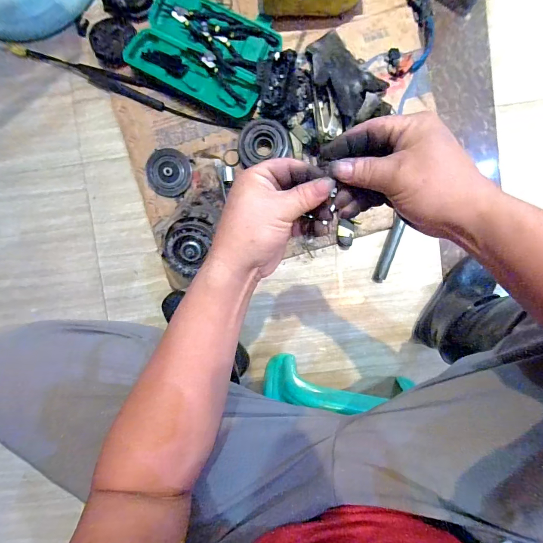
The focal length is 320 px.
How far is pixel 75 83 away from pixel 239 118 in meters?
0.403

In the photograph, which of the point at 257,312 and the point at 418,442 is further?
the point at 257,312

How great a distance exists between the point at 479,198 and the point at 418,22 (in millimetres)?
740

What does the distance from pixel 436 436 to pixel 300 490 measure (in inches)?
6.66

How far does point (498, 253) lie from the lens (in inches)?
9.11

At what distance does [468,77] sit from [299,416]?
2.626 ft

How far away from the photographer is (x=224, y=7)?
0.764 meters

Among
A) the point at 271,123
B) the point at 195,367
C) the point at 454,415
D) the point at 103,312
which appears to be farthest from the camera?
the point at 103,312

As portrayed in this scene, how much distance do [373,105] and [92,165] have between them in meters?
0.654

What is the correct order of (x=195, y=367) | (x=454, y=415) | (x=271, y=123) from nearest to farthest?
1. (x=195, y=367)
2. (x=454, y=415)
3. (x=271, y=123)

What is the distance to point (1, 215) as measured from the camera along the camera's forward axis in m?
0.840

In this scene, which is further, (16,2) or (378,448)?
(16,2)

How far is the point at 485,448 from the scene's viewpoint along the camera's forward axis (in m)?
0.314

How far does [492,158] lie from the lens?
0.715 meters

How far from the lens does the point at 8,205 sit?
832 mm

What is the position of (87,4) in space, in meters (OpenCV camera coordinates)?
(-0.416, -0.605, 0.820)

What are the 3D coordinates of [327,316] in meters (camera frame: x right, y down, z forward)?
(0.135, 0.110, 0.737)

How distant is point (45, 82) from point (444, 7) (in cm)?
91.3

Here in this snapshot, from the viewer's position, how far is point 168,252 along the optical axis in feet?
1.960

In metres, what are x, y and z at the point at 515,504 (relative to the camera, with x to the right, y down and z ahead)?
(0.258, 0.246, 0.298)

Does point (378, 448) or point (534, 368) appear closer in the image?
point (534, 368)

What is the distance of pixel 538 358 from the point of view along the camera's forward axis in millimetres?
289

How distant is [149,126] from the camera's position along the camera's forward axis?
0.784m
